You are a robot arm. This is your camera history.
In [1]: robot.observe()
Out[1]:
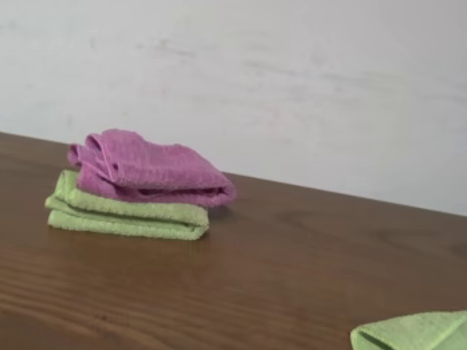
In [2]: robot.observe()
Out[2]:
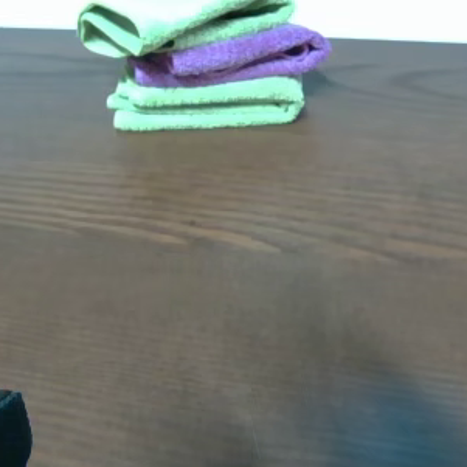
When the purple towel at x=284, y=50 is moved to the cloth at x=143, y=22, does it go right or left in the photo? left
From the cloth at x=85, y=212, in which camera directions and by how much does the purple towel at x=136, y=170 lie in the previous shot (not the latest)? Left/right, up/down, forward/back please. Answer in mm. 53 millimeters to the right, 40 millimeters up, 16 millimeters back
